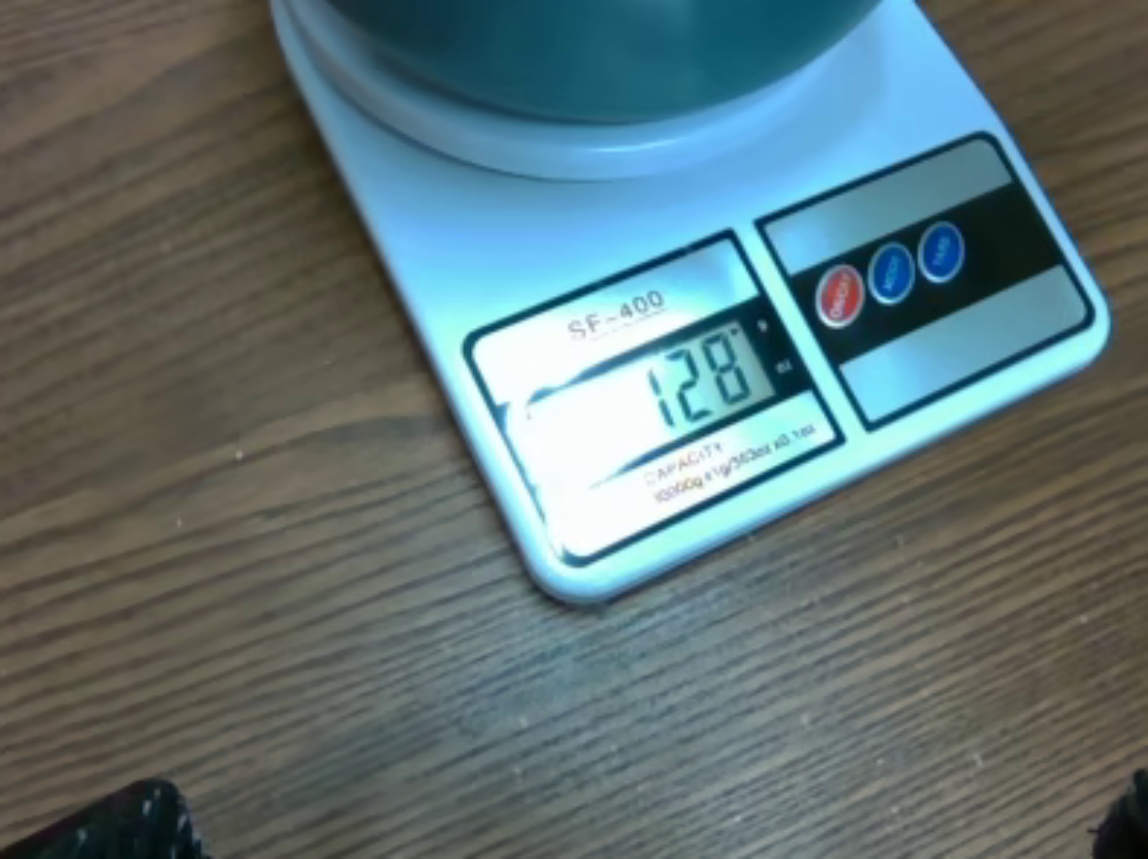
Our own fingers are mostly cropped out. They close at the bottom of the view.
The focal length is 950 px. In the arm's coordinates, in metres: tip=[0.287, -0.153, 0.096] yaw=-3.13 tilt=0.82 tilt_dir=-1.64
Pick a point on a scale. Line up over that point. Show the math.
Scale: pixel (738, 292)
Going straight down, the gripper lands at: (611, 846)
Error right in the image ≈ 0.024 m
Error up in the image ≈ 0.118 m
Image right, in the arm's axes = (cos(yaw), sin(yaw)) = (cos(-3.13), sin(-3.13)) = (-1.000, -0.012)
Image up, in the arm's axes = (-sin(yaw), cos(yaw)) = (0.012, -1.000)
Move = error right · image right + error up · image up = 0.024 · (-1.000, -0.012) + 0.118 · (0.012, -1.000) = (-0.023, -0.118) m
New position = tip + move = (0.287, -0.153) + (-0.023, -0.118) = (0.264, -0.271) m
Length of the move = √((-0.023)² + (-0.118)²) = 0.120 m
Lined up already (within 0.02 m)? 0.120 ≥ 0.02, so no
